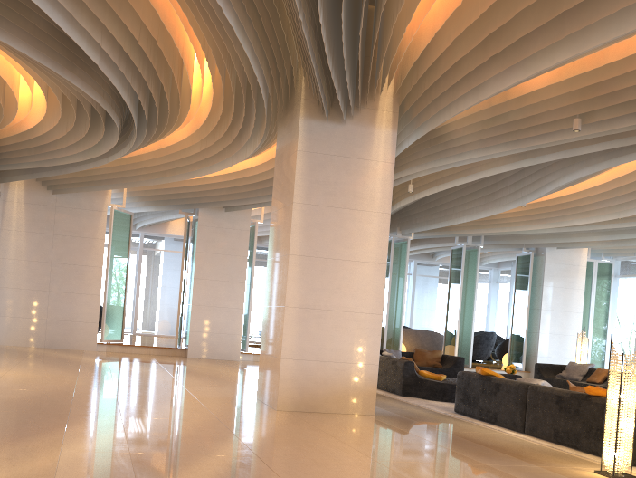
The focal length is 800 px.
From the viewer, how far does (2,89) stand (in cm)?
1160

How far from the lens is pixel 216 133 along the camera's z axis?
12.6m

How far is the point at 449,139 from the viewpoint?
37.2ft

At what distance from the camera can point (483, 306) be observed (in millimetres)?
29236

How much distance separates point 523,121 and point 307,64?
3078mm

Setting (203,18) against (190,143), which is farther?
(190,143)

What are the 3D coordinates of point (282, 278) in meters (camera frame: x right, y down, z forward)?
(-0.43, 0.48, 9.83)

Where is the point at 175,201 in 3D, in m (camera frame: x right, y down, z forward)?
(-3.38, -0.88, 19.12)

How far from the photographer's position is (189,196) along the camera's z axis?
18401 millimetres

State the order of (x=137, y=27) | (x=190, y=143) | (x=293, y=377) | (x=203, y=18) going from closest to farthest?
(x=203, y=18) → (x=137, y=27) → (x=293, y=377) → (x=190, y=143)

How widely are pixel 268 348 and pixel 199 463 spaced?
14.8 ft

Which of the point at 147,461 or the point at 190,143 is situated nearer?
the point at 147,461

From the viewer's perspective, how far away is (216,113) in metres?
11.9

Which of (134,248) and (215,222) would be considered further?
(134,248)

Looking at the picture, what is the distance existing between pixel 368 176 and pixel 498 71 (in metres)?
2.56

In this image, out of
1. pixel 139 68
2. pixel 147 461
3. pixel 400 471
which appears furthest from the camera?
pixel 139 68

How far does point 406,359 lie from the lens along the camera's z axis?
12967mm

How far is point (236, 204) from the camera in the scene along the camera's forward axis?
58.5 ft

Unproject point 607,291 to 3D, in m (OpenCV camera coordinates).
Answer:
(8.03, 1.48, 22.37)

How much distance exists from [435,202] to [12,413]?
39.5ft

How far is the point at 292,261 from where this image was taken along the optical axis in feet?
31.6

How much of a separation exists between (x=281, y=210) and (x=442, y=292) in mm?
19365

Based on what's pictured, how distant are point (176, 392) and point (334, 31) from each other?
17.3 ft
